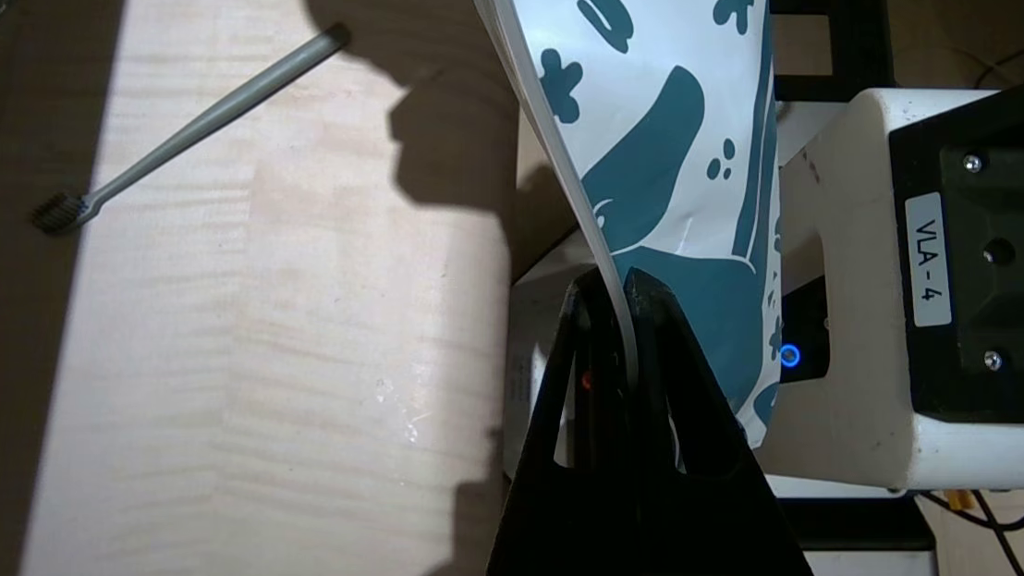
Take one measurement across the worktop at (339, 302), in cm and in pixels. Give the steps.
Actual size ≈ 21.0 cm
Endpoints: (71, 291), (506, 310)
Size in the image = √((506 − 71)² + (310 − 291)²) = 435 px
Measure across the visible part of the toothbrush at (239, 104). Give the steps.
Actual size ≈ 17.7 cm
Endpoints: (38, 228), (350, 37)
Size in the image = √((350 − 38)² + (228 − 37)²) = 366 px
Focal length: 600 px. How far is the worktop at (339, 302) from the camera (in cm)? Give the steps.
Distance from the camera = focal length × actual size / size in the image = 600 × 21.0 / 435 = 29.0 cm
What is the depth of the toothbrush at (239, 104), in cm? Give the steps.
Distance from the camera = focal length × actual size / size in the image = 600 × 17.7 / 366 = 29.0 cm
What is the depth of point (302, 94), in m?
0.314
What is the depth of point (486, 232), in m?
0.318
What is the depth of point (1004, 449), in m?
0.178
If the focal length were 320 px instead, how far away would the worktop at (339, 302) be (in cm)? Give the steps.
Distance from the camera = focal length × actual size / size in the image = 320 × 21.0 / 435 = 15.4 cm
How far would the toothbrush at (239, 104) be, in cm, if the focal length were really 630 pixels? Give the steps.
Distance from the camera = focal length × actual size / size in the image = 630 × 17.7 / 366 = 30.5 cm
